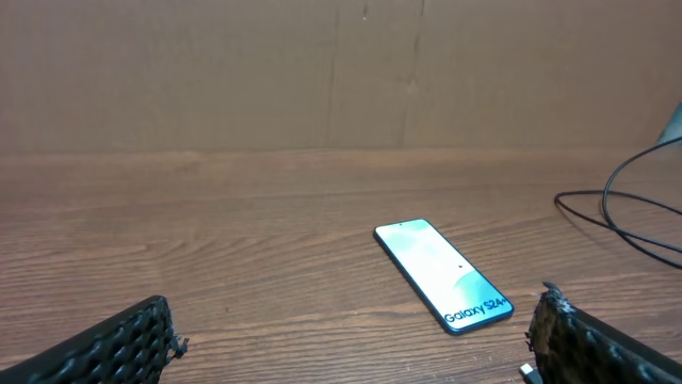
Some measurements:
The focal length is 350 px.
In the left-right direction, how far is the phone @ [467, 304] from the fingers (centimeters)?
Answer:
About 11.7cm right, I think.
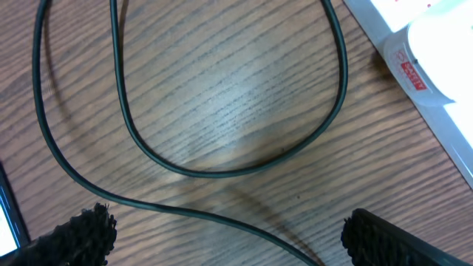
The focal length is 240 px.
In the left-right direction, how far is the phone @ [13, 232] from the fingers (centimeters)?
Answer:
About 16.7cm left, I think.
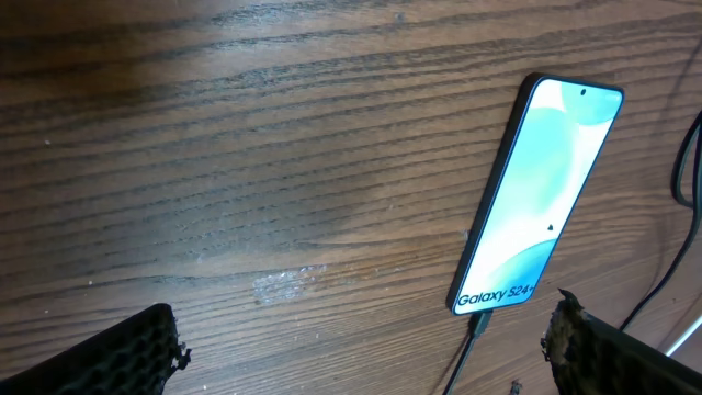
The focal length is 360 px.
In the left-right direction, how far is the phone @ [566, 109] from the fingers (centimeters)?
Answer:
About 11.6cm right, I think.
